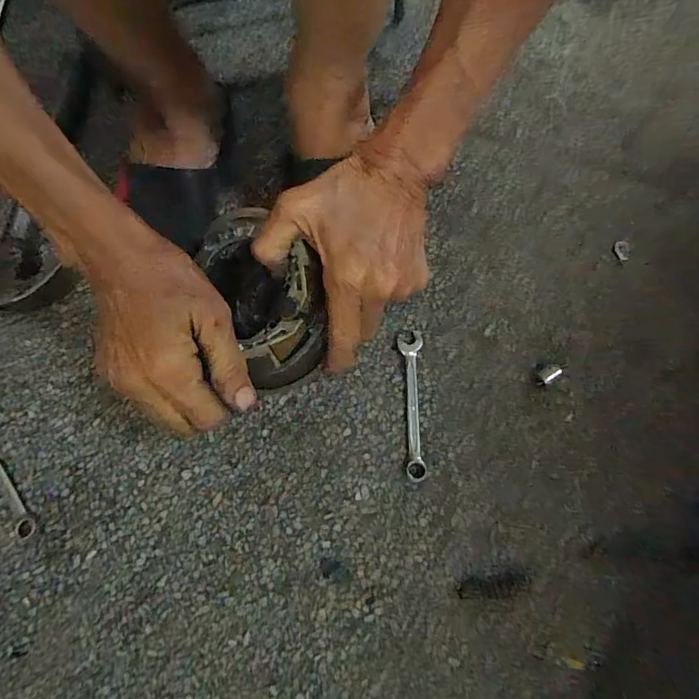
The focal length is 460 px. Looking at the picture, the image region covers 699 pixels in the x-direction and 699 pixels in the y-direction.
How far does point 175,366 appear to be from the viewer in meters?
0.243

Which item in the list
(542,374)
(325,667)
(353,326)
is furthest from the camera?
(542,374)

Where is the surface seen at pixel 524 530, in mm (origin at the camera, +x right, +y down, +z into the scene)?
(125, 130, 344)

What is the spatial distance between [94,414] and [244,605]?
18.6cm

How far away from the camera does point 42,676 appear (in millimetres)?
313

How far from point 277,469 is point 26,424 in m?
0.210

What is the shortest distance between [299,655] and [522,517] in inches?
7.21

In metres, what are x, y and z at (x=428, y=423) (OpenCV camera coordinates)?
(0.061, 0.057, 0.364)

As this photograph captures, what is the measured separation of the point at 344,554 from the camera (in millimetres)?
337

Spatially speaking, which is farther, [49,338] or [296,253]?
[49,338]

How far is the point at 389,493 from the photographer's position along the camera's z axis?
0.348 meters

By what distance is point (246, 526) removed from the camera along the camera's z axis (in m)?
0.342

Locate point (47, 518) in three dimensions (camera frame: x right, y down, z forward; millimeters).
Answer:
(-229, 127, 340)

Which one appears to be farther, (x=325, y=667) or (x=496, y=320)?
(x=496, y=320)

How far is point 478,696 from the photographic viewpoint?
1.054 ft

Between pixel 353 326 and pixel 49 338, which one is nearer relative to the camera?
pixel 353 326

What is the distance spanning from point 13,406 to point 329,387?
26.0 cm

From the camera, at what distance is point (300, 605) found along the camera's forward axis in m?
0.327

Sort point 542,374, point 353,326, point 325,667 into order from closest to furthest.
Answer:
point 353,326 → point 325,667 → point 542,374

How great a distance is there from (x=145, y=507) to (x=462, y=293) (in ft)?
1.006

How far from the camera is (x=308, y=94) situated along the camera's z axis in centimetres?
30.0

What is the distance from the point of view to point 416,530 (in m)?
0.342

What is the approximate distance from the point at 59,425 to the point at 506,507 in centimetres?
35.3
